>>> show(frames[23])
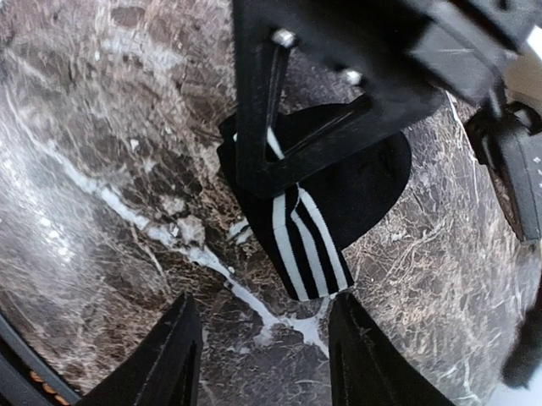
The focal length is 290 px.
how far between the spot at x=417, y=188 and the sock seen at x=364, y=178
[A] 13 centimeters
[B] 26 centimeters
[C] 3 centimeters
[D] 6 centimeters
D

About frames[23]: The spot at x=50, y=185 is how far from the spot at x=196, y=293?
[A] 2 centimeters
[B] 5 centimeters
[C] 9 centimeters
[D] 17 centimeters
C

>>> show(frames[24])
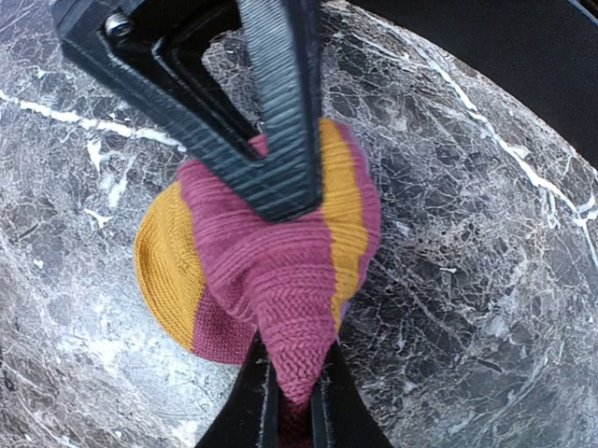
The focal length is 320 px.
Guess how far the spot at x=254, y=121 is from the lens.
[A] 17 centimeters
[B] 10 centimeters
A

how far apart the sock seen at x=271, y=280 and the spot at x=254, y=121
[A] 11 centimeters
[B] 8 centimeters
A

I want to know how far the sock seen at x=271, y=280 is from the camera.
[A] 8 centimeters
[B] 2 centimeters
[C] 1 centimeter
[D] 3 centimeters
A

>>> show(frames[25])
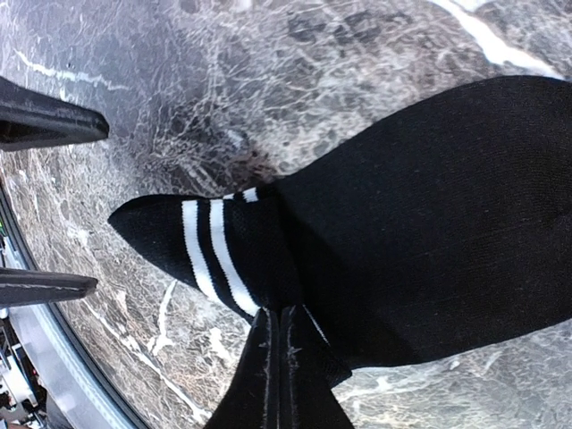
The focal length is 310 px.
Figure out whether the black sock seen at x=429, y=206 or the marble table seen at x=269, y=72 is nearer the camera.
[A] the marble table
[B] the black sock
B

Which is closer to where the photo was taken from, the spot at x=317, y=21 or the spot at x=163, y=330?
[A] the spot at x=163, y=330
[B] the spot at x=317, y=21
B

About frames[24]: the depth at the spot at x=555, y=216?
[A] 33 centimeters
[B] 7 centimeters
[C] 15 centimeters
C

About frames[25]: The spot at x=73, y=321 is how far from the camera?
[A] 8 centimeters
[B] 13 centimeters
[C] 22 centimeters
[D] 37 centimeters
C

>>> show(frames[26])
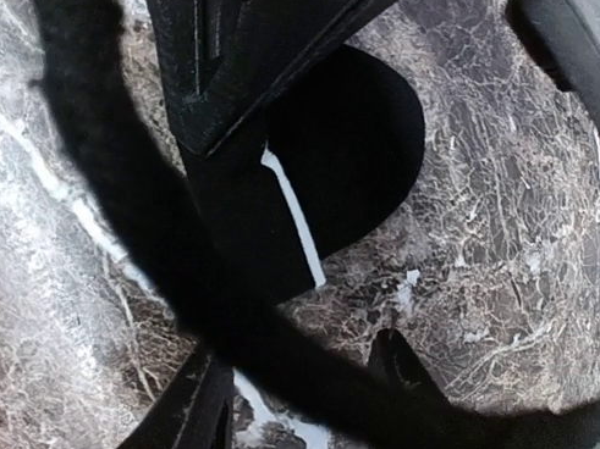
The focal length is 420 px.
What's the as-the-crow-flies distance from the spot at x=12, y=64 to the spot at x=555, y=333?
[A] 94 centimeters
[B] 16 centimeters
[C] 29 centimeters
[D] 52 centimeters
C

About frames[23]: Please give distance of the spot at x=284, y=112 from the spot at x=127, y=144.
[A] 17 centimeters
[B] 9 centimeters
B

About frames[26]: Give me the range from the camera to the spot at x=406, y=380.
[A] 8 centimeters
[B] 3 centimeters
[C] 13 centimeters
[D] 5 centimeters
A

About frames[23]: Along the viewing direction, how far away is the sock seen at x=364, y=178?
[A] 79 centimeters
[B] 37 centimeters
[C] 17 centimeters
C

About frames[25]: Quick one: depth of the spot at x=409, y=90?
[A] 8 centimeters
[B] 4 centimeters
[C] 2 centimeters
A

